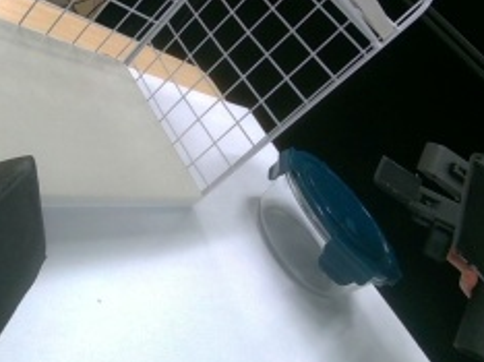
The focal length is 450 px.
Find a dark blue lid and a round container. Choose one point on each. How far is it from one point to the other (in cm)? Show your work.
Dark blue lid: pixel (358, 259), depth ≈ 38.6 cm
Round container: pixel (321, 232), depth ≈ 38.9 cm
Offset in the image plane ≈ 3.9 cm
Depth offset = 38.9 - 38.6 = 0.3 cm
Distance = sqrt(offset in the image plane^2 + depth offset^2) = sqrt(3.9^2 + 0.3^2) = 3.9 cm
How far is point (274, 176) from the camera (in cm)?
44.4
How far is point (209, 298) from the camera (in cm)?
30.6
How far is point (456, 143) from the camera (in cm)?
114.5
